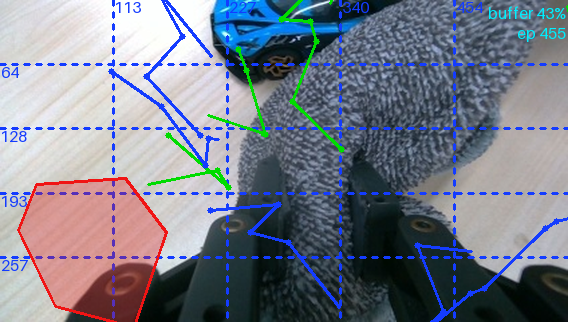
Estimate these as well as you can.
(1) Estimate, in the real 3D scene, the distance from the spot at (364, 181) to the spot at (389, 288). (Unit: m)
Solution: roughly 0.027 m
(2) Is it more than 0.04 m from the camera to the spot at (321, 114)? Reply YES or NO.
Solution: YES
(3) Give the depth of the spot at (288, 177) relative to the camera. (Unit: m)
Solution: roughly 0.081 m
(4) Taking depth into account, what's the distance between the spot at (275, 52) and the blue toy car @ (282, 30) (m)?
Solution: roughly 0.011 m
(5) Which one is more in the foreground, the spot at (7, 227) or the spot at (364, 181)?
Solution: the spot at (364, 181)
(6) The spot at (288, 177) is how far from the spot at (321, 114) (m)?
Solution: roughly 0.020 m
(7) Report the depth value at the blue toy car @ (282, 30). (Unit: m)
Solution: roughly 0.137 m
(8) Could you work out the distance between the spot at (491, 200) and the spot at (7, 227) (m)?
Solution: roughly 0.223 m
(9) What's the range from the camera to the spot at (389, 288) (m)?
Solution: roughly 0.072 m
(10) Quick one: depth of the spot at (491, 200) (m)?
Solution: roughly 0.129 m
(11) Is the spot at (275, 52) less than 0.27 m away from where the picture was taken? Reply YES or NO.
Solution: YES
